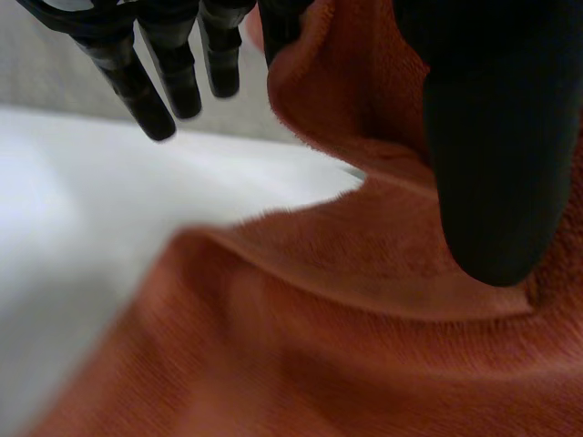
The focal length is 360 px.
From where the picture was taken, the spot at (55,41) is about 0.479m away.
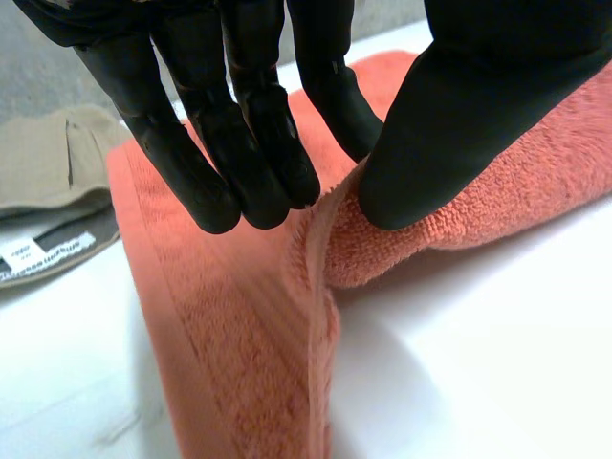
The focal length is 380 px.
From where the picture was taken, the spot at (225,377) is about 0.150m away.
